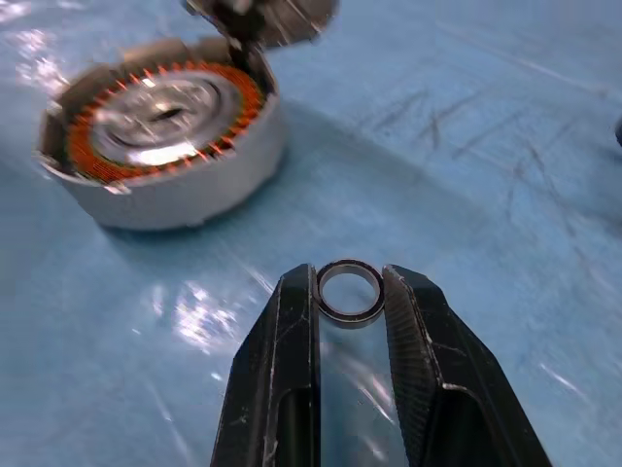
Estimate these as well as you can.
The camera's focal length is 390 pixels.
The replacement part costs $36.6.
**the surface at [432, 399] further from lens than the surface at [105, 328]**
No

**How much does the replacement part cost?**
The replacement part costs $36.6.

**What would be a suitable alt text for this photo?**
A black gripper holds a small metal ring above a blue surface, with an open motor-like part nearby.

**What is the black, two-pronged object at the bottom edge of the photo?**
The gripper's jaws

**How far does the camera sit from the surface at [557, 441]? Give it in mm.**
98 mm

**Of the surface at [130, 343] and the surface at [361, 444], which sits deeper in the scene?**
The surface at [130, 343]

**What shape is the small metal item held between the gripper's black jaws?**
A round ring

